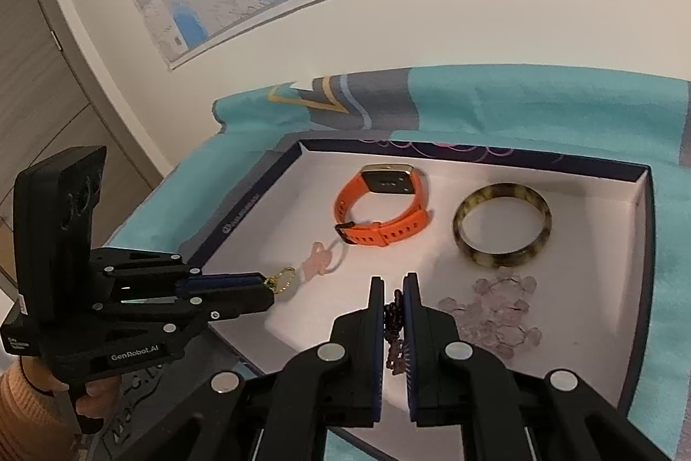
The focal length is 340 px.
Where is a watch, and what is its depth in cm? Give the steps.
Position in the image: (374, 178)
Edges: (333, 208), (427, 202)
Span in pixels = sqrt((427 - 333)^2 + (208 - 202)^2) = 94 px
Real span: about 6.9 cm
Depth = focal length * real span / span in pixels = 340 * 6.9 / 94 = 25.0 cm
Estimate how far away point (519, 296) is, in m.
0.16
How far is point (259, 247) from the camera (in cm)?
26.2
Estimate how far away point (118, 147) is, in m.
1.06
